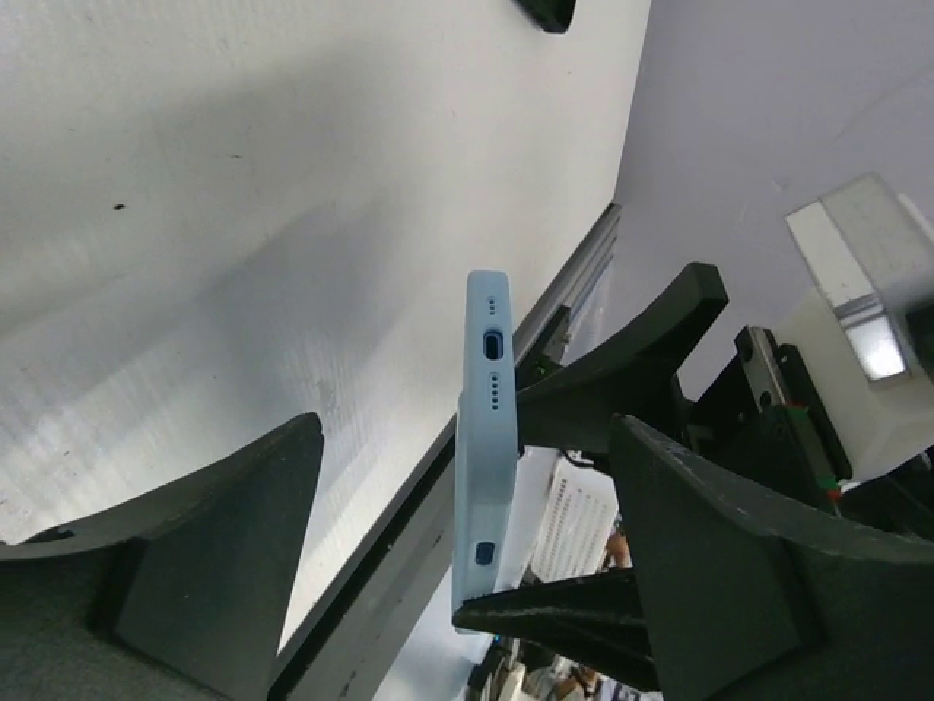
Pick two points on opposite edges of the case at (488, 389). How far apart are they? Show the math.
Real span ≈ 10.9 cm
Opposite edges: (483, 595), (491, 270)
Span in the image = √((491 − 483)² + (595 − 270)²) = 325 px
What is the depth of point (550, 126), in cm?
38.3
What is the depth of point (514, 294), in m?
0.430
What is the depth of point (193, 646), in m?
0.081
